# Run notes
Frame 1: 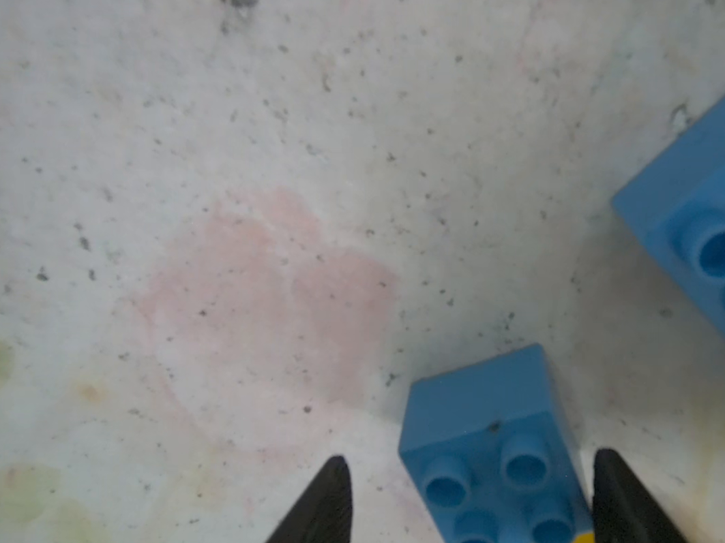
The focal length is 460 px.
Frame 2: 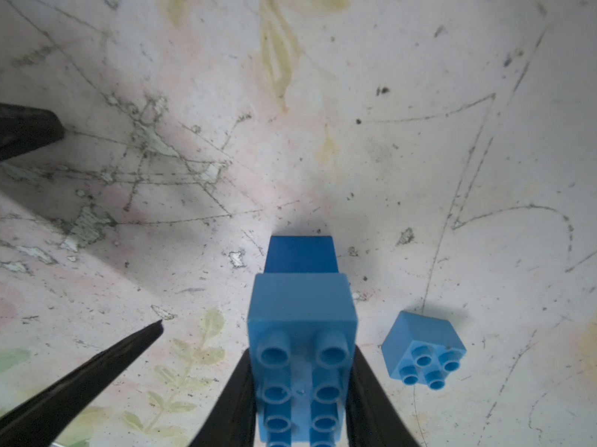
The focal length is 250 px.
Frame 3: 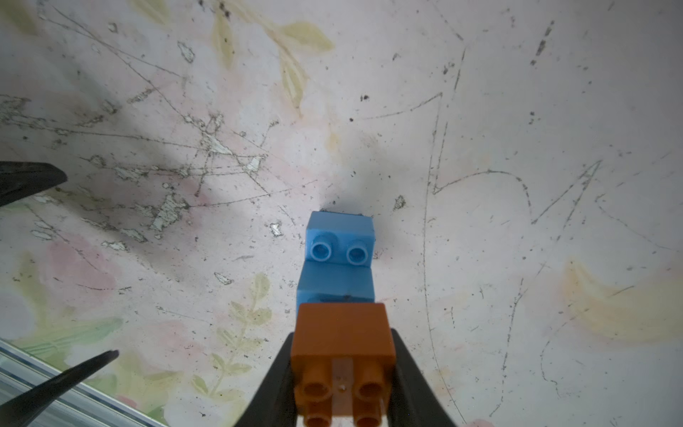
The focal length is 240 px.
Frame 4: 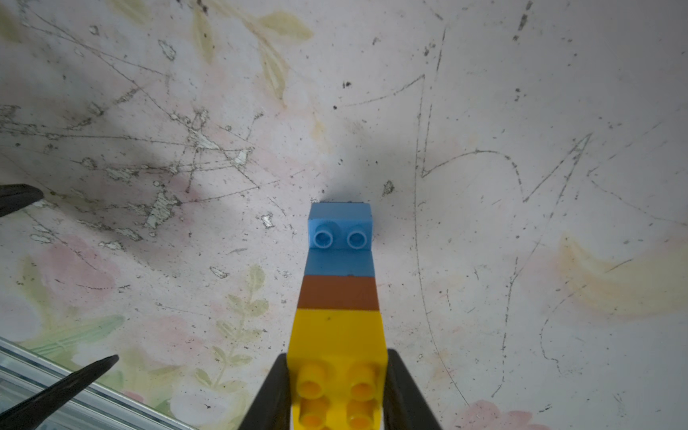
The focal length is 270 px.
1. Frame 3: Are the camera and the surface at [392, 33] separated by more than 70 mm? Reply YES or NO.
YES
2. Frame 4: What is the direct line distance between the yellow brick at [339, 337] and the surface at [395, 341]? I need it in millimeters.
171 mm
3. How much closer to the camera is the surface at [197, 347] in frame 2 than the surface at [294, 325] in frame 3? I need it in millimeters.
36 mm
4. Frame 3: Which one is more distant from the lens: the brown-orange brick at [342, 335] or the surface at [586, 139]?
The surface at [586, 139]
